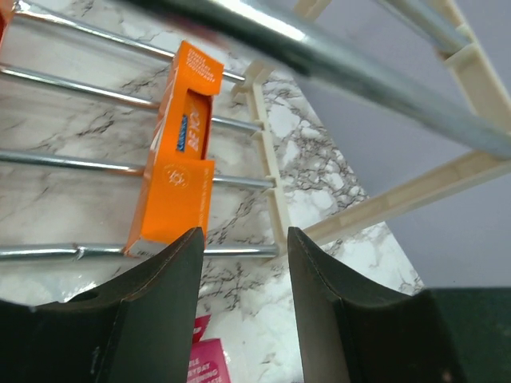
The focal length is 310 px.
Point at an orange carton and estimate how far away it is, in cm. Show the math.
Location: (174, 199)
Edge pixels: (150, 146), (213, 162)
Apparent span = √((213 - 150)² + (162 - 146)²) = 65 px
True span ≈ 3.9 cm
Distance from the camera = focal length × true span / apparent span = 310 × 3.9 / 65 = 18.6 cm
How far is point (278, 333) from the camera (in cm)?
25.0
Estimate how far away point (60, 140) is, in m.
0.211
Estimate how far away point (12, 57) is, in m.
0.215
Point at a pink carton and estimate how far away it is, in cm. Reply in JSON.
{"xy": [206, 366], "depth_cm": 17.5}
